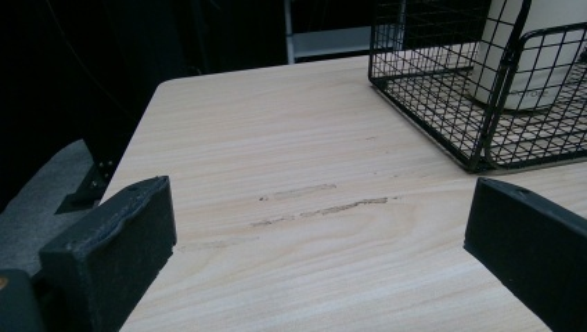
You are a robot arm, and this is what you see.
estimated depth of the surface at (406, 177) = 9.1 in
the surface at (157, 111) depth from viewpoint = 14.9 in
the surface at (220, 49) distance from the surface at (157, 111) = 71.7 in
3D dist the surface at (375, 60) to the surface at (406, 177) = 10.7 in
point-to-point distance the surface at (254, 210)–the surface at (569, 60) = 11.8 in
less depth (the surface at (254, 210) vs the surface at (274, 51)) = the surface at (254, 210)
